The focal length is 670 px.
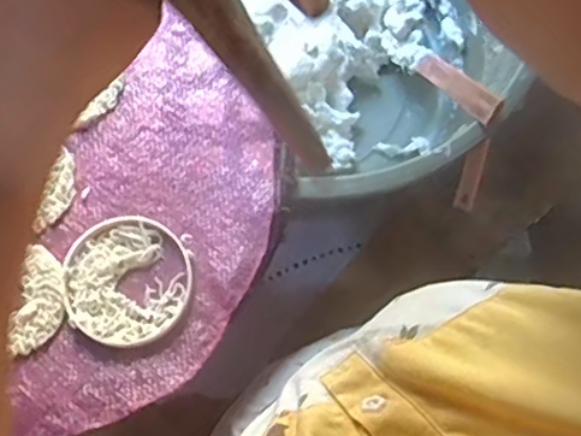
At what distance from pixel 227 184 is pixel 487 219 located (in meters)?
0.312

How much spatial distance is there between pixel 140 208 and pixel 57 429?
0.156 metres

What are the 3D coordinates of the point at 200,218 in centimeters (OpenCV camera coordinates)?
(-6.4, 0.0, 47.2)

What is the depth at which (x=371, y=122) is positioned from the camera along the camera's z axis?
70.6cm

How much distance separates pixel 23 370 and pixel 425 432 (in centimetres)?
26.5

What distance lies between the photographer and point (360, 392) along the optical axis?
33.4 cm

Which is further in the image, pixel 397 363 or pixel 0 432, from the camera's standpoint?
pixel 397 363

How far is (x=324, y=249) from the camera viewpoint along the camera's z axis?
65.6 cm

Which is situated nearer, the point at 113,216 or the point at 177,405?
the point at 113,216

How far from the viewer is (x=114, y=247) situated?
45.7 cm

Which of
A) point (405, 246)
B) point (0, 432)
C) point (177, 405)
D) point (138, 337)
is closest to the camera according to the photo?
point (0, 432)

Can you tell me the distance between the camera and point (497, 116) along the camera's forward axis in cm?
49.7

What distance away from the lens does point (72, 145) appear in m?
0.487

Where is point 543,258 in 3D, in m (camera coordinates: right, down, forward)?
(0.337, 0.054, 0.903)

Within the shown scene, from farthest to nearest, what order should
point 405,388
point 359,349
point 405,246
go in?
point 405,246, point 359,349, point 405,388

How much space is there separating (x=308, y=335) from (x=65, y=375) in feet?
0.890

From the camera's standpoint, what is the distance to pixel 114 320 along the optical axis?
43.9 cm

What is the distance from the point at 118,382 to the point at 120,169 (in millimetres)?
153

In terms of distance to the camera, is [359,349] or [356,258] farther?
[356,258]

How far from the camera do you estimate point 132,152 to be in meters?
0.490

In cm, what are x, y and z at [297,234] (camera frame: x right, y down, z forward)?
(0.7, 1.6, 65.3)

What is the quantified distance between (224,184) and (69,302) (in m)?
0.134

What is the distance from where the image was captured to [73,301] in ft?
1.445
